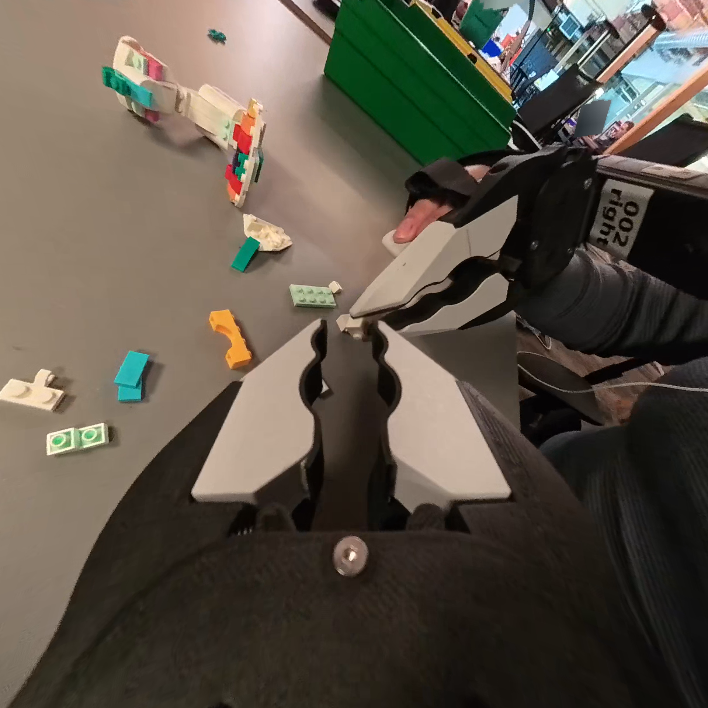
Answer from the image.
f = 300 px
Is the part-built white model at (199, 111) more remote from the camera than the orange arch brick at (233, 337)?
Yep.

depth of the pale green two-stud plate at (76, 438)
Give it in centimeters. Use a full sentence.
In this image, the depth of the pale green two-stud plate at (76, 438) is roughly 11.2 centimeters.

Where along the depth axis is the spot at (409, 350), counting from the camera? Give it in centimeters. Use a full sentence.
The camera is separated from the spot at (409, 350) by 11.1 centimeters.

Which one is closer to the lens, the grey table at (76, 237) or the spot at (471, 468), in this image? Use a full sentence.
The grey table at (76, 237) and the spot at (471, 468) differ in depth, and the closer of them is the spot at (471, 468).

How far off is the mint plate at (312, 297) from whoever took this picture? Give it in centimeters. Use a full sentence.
Along the camera's viewing axis, the mint plate at (312, 297) is 21.0 centimeters out.

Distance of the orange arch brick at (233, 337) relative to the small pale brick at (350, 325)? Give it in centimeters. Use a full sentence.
Measured point to point, the small pale brick at (350, 325) and the orange arch brick at (233, 337) are 6.4 centimeters apart.

